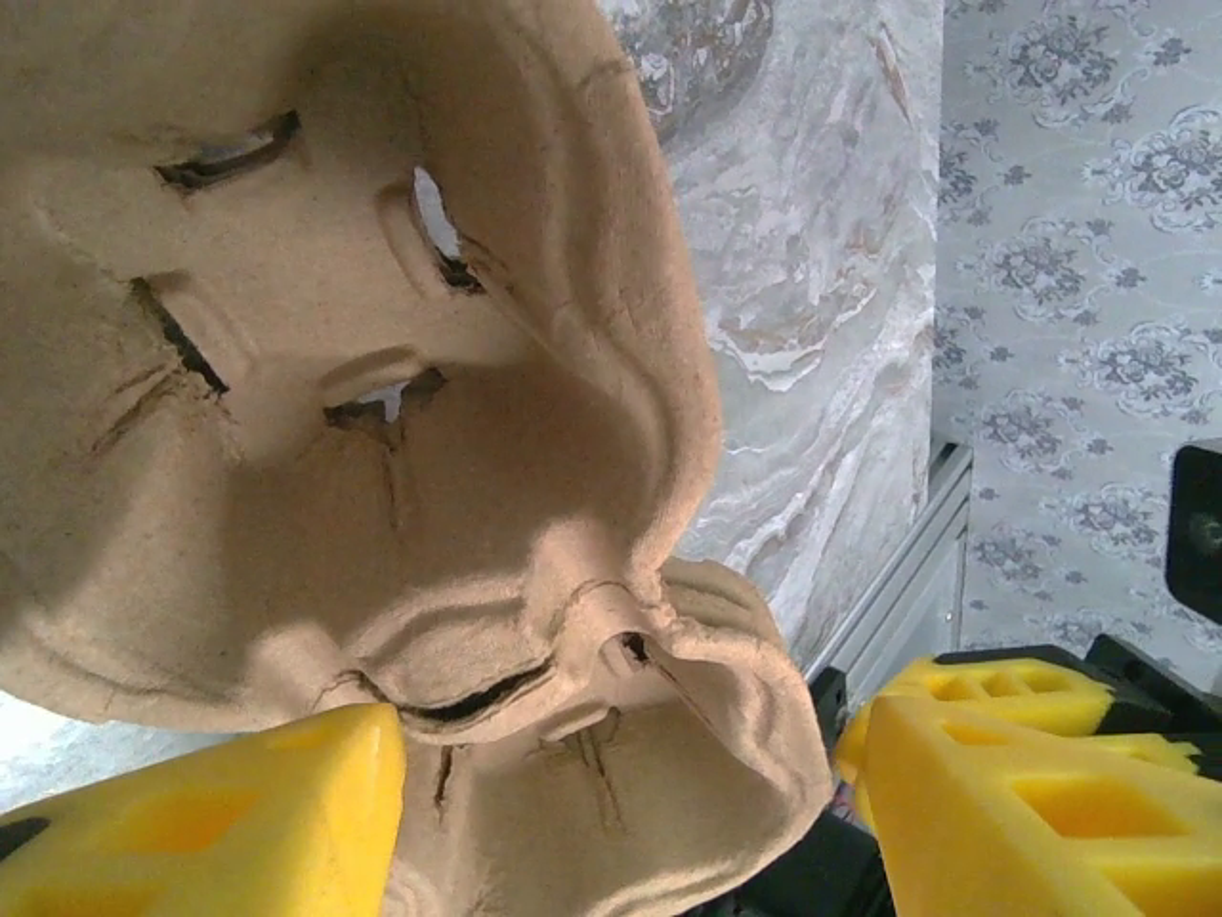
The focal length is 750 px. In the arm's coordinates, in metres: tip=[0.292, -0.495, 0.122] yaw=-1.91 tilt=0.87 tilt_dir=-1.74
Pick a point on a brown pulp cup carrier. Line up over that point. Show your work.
Brown pulp cup carrier: pixel (270, 600)
Spot straight below the gripper: (447, 636)
Error right in the picture ≈ -0.020 m
Error up in the picture ≈ 0.008 m
Picture right, in the arm's axes = (cos(yaw), sin(yaw)) = (cos(-1.91), sin(-1.91)) = (-0.333, -0.943)
Picture up, in the arm's axes = (-sin(yaw), cos(yaw)) = (0.943, -0.333)
Move = error right * picture right + error up * picture up = -0.020 * (-0.333, -0.943) + 0.008 * (0.943, -0.333) = (0.014, 0.016) m
Target = tip + move = (0.292, -0.495) + (0.014, 0.016) = (0.306, -0.479) m
Length of the move = sqrt(0.014^2 + 0.016^2) = 0.021 m
Lined up before moving (within 0.02 m)? 0.021 >= 0.02, so no
